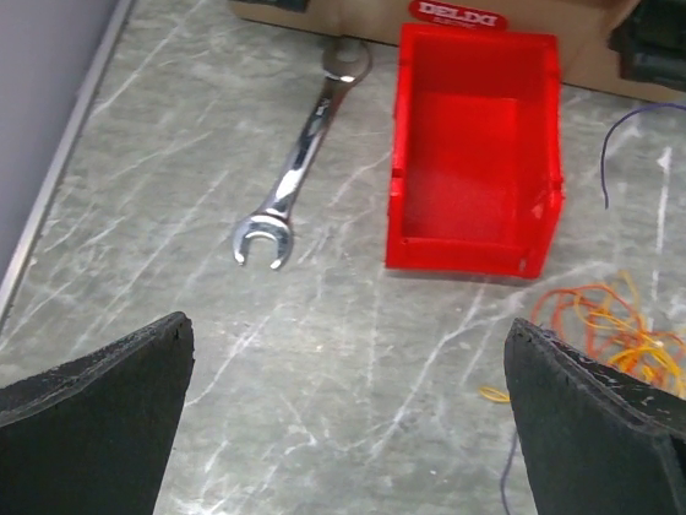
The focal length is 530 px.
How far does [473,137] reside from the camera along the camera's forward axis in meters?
0.458

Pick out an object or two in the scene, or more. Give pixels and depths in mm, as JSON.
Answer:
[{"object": "wrench", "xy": [295, 175], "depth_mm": 452}, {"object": "red bin", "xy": [475, 163], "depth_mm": 452}]

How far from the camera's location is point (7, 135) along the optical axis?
44.7 centimetres

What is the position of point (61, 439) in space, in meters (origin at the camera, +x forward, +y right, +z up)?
(0.087, -0.045, -0.029)

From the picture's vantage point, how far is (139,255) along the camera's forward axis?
17.45 inches

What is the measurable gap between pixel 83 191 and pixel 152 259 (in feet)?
0.284

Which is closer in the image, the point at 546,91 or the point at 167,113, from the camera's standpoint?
the point at 546,91

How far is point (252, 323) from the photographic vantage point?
16.79 inches

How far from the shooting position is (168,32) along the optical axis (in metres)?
0.494

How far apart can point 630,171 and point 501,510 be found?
11.94 inches

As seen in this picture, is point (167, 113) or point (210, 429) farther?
point (167, 113)

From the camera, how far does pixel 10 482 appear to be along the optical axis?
0.246ft

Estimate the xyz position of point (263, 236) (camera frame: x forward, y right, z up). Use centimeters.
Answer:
(44.0, -6.4, 1.7)

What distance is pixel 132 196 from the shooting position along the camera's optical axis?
0.456 m

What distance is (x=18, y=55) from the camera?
440mm

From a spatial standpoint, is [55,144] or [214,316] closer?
[214,316]

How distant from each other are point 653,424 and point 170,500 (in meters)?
0.398

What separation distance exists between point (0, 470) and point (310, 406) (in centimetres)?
34.7
